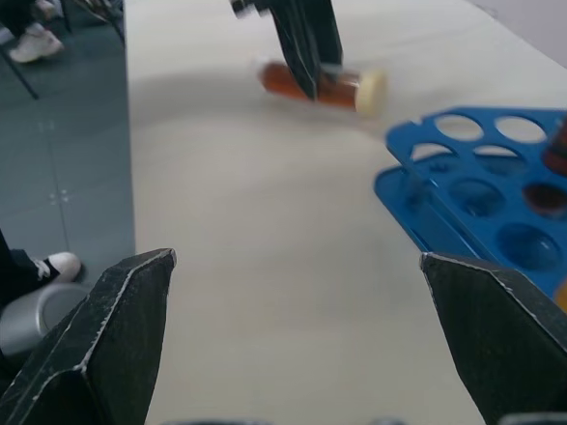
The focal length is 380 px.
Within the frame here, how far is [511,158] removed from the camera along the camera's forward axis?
234 mm

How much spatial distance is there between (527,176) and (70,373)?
230 mm

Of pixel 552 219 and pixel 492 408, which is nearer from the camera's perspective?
pixel 492 408

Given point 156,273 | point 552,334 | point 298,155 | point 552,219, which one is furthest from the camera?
point 298,155

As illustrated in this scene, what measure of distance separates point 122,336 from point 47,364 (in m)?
0.013

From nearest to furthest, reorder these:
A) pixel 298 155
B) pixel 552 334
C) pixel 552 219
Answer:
pixel 552 334 → pixel 552 219 → pixel 298 155

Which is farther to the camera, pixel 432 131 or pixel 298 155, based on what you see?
pixel 298 155

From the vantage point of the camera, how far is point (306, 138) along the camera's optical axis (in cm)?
29.6

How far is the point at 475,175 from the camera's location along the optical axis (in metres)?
0.209

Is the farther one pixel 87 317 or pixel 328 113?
pixel 328 113

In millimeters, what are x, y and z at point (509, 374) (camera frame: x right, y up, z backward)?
(41, -29, -70)

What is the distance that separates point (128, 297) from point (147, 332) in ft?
0.040

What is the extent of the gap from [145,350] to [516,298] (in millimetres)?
71

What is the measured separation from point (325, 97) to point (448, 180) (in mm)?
113

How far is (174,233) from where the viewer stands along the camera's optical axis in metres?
0.245

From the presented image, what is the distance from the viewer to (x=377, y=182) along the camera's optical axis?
0.862 feet

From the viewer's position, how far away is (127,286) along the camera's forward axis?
0.069 m

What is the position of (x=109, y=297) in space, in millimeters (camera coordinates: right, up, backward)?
(-31, -15, -66)

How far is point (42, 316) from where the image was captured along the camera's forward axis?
0.390m

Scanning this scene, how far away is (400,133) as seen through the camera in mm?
227

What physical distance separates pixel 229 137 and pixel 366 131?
0.107m

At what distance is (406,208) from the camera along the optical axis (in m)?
0.237

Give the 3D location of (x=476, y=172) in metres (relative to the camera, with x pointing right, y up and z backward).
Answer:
(0.105, 0.022, -0.210)
